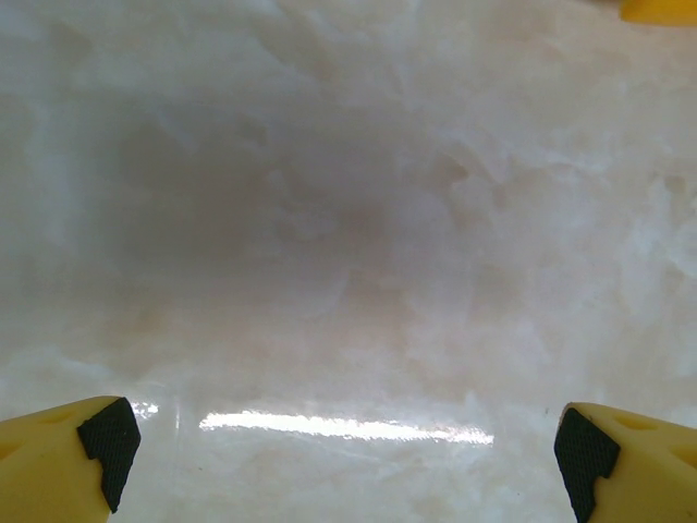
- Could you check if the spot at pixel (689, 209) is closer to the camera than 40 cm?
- Yes.
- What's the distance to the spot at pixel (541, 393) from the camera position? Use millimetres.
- Around 167 mm.
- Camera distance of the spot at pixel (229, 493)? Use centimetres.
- Around 14.5 cm.
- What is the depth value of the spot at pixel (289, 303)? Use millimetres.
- Around 141 mm.
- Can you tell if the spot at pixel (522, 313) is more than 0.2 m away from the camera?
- No.
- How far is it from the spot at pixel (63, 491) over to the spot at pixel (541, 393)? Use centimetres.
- Around 15.8 cm.
